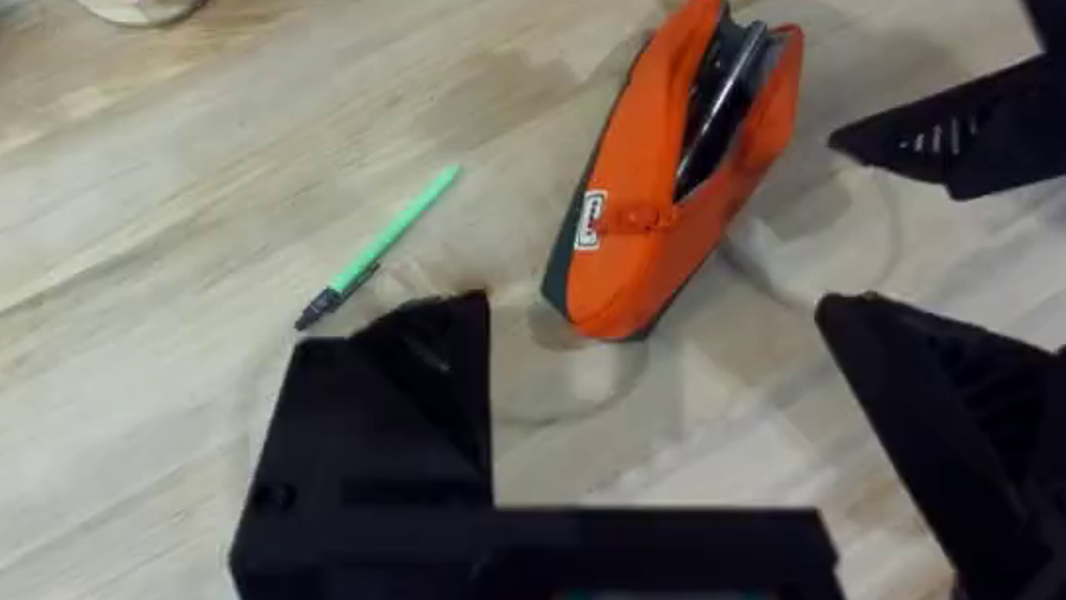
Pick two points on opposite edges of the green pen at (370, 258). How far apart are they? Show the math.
Physical span ~ 14.5 cm
Edges: (298, 329), (460, 171)
Span in the image = sqrt((460 - 298)**2 + (329 - 171)**2) = 226 px
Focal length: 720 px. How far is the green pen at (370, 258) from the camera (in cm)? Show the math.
Depth = focal length * physical span / span in the image = 720 * 14.5 / 226 = 46.2 cm
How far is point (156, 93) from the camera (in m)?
0.470
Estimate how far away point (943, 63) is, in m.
0.523
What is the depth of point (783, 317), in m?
0.482
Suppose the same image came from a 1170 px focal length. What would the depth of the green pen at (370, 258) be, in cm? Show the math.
Depth = focal length * physical span / span in the image = 1170 * 14.5 / 226 = 75.1 cm
